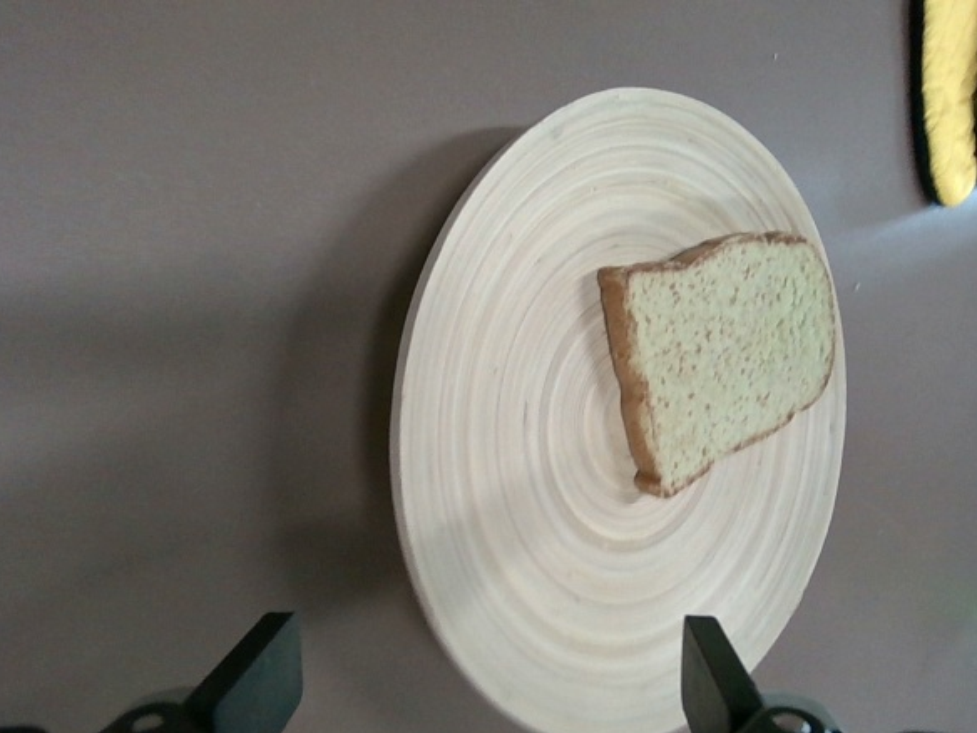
[request] Under 13 inches from my fingertips to the plate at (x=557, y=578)? Reply YES or NO.
[reply] YES.
